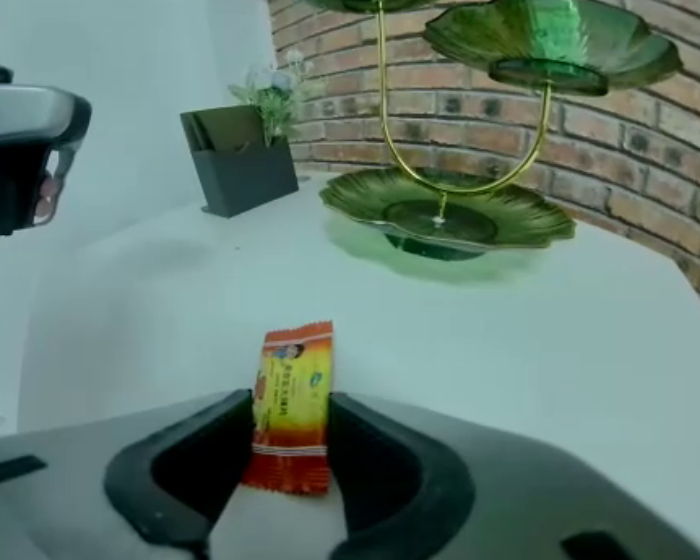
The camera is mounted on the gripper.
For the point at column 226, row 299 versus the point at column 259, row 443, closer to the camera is the point at column 259, row 443.
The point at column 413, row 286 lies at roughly 196 millimetres from the camera.
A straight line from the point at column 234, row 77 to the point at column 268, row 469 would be 819 millimetres long.
